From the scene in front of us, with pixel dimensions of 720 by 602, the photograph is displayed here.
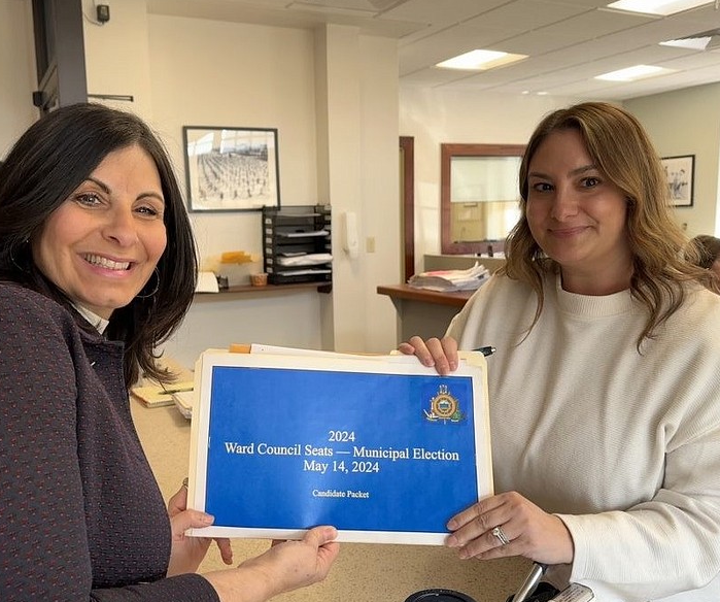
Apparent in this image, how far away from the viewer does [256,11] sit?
4.19 meters

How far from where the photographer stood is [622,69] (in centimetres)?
618

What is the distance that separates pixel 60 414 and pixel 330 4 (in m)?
3.91

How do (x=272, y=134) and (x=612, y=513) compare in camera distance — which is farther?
(x=272, y=134)

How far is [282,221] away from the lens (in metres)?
4.50

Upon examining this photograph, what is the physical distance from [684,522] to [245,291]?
11.8 ft

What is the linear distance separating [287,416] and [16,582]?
1.33 feet

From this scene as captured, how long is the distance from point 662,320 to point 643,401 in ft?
0.50

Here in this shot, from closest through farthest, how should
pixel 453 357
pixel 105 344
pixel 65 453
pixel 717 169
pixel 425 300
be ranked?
pixel 65 453 < pixel 105 344 < pixel 453 357 < pixel 425 300 < pixel 717 169

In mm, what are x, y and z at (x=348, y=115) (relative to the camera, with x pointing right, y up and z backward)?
(-77, 1257, -4665)

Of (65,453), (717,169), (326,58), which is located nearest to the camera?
(65,453)

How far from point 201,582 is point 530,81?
263 inches

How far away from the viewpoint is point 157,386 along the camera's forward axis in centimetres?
221

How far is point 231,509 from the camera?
0.91 m

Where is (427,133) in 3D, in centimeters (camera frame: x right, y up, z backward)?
(69, 170, -698)

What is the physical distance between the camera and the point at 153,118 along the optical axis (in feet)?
13.6

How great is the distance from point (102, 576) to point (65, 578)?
13cm

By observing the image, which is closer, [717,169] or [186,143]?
[186,143]

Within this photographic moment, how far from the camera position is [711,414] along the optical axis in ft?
3.53

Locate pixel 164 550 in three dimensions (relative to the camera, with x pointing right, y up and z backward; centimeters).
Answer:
(-22, -28, -77)

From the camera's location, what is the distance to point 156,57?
423cm

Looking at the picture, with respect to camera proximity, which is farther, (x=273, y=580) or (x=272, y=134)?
(x=272, y=134)

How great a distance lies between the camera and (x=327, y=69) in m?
4.53
